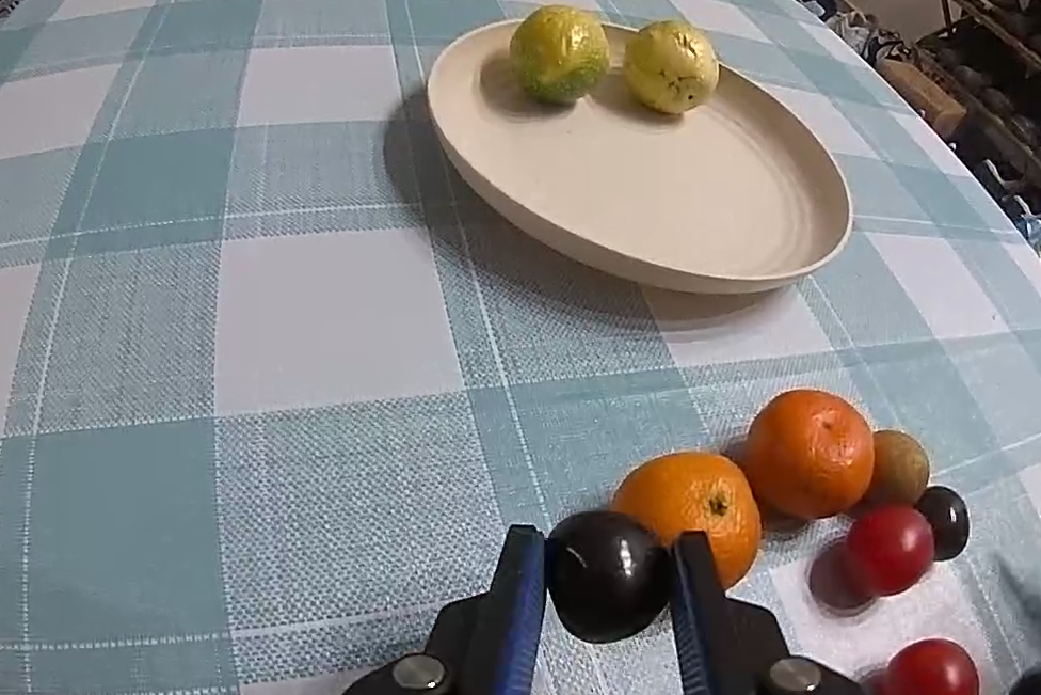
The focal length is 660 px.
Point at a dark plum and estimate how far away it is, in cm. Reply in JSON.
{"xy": [607, 588], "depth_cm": 11.7}
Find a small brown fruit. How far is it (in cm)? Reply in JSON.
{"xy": [899, 464], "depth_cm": 20.0}
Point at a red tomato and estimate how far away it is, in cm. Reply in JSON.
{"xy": [887, 548], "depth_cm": 17.8}
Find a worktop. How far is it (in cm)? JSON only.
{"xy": [197, 305], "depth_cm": 18.2}
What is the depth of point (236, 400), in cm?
16.9
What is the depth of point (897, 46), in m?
1.751
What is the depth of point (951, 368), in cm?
28.3
